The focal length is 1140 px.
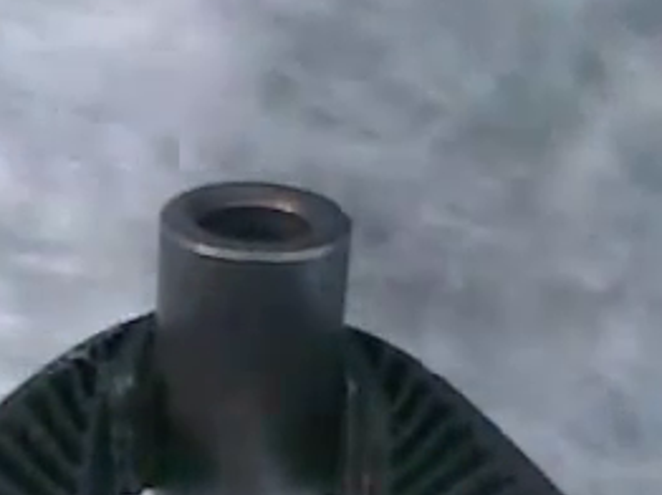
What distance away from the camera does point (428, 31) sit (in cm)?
12.8

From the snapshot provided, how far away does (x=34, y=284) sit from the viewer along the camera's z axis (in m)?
0.139

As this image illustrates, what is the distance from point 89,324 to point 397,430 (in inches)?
1.87

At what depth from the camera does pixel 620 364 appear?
0.464 feet

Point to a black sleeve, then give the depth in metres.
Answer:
(253, 286), 0.106 metres

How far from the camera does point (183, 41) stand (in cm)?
12.8

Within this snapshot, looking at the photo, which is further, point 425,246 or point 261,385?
point 425,246

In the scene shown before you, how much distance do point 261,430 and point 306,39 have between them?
0.045 meters

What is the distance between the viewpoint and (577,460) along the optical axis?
5.74 inches

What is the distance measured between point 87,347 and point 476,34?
0.180 ft

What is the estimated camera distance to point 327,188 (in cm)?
13.4

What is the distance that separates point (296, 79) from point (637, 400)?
5.8cm

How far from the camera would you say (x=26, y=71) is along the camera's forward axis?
13.0 cm

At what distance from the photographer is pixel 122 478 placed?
0.370 feet

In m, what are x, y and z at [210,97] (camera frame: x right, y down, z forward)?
(-0.014, -0.017, 0.131)

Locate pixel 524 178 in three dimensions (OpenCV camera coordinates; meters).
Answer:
(0.023, -0.008, 0.133)
